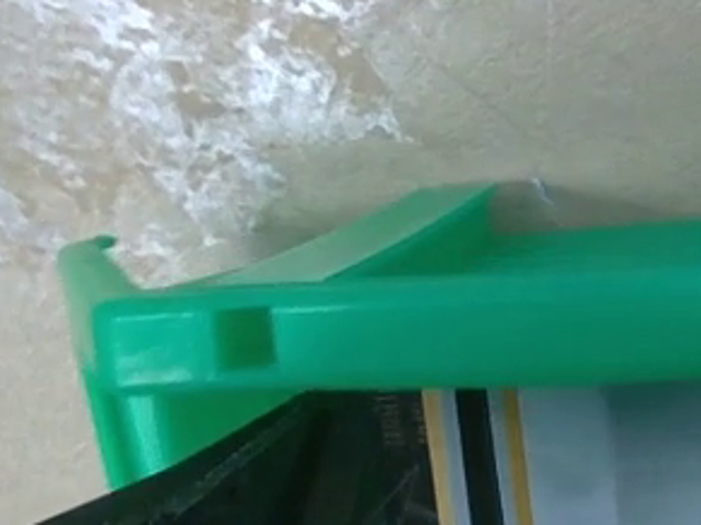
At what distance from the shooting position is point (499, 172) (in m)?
0.18

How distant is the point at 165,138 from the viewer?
0.20 metres

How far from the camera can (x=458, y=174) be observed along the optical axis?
183 millimetres

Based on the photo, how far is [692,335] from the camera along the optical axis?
97 mm

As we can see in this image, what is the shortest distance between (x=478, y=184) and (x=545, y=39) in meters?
0.03

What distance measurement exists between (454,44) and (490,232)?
0.107ft

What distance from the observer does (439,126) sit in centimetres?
18.3

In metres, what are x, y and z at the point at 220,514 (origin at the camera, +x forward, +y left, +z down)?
(0.104, 0.011, 0.023)

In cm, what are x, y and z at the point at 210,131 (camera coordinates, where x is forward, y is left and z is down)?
(19.9, 2.4, -2.4)

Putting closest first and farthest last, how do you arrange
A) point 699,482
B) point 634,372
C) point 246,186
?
point 634,372
point 699,482
point 246,186

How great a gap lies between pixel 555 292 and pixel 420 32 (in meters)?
0.09

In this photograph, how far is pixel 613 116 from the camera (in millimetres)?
171

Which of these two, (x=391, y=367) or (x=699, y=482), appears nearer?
(x=391, y=367)

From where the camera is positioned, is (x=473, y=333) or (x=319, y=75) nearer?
(x=473, y=333)

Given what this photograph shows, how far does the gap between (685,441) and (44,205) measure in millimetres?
126

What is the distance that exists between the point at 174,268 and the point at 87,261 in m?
0.02

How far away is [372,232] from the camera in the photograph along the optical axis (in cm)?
15.1

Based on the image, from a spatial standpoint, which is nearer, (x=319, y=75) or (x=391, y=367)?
(x=391, y=367)

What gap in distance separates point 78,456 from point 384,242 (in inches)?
4.30

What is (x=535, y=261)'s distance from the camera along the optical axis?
16.5 cm

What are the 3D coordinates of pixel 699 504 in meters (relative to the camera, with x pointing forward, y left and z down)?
(0.174, -0.059, 0.042)

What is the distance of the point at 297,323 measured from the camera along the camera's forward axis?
11.1cm

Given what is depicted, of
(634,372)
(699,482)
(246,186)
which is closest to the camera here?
(634,372)
